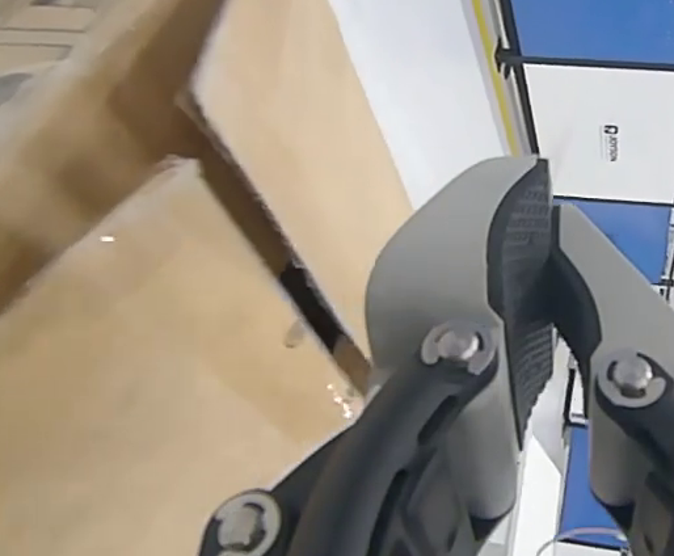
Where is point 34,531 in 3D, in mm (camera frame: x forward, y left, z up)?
(179, 69, -59)

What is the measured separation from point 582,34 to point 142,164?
3.093 metres

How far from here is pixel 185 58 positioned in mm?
201

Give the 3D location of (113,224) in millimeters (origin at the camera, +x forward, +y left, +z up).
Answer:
(158, 48, 12)

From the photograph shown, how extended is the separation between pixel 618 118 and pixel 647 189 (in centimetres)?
80.1

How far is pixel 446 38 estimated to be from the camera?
8.206 ft

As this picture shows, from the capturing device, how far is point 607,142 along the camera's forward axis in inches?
137.77

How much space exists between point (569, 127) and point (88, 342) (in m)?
3.725

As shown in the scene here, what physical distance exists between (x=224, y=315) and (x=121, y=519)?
6.0 cm

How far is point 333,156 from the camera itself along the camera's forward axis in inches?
10.20

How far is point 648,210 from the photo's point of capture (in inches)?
159.61

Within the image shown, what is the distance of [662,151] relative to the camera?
11.097ft

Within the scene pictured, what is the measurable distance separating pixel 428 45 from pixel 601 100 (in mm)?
1368

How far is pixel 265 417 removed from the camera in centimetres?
23.7

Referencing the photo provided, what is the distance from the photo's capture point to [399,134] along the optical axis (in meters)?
2.228

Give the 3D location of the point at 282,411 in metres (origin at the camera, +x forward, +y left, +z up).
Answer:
(0.245, 0.018, -0.047)

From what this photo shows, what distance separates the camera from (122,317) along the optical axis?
17.4 centimetres
